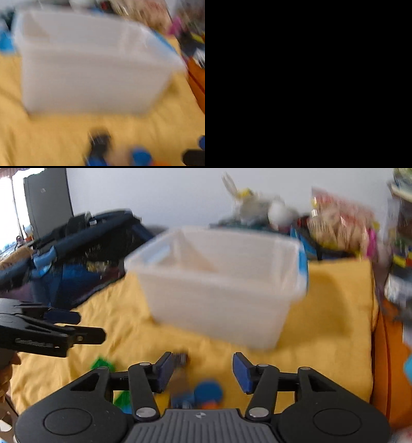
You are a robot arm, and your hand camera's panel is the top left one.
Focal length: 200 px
Prompt: How far is the surface at column 113, row 131 to the surface at column 11, row 118?
Options: 7.4 cm | 15.6 cm
Response: 15.6 cm

Prompt: What's the depth to the surface at column 201, row 22?
Options: 95.7 cm | 24.3 cm | 38.4 cm | 60.6 cm
Response: 60.6 cm

Prompt: Identify the one closer to the camera: the surface at column 113, row 131 or the surface at column 11, row 118.
Options: the surface at column 11, row 118 | the surface at column 113, row 131
Response: the surface at column 11, row 118

